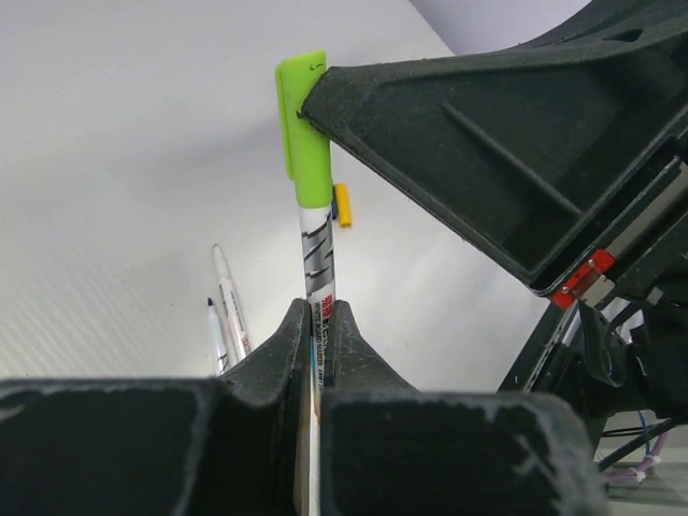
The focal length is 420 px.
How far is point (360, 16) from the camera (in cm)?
53.4
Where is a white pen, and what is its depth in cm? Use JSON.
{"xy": [230, 300], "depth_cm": 30.3}
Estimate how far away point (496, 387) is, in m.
0.397
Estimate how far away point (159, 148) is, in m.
0.331
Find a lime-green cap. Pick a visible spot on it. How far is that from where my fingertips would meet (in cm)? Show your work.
Where the fingertips would meet: at (346, 314), depth ≈ 14.9 cm
Lime-green cap: at (306, 145), depth ≈ 11.6 cm
Ahead = object depth - fingertip depth = 11.6 - 14.9 = -3.3 cm
Right of the fingertips ≈ -1.1 cm
Down from the fingertips ≈ -5.0 cm
Distance = √(ahead² + right² + down²) = √((-3.3)² + (-1.1)² + (-5.0)²) = 6.1 cm
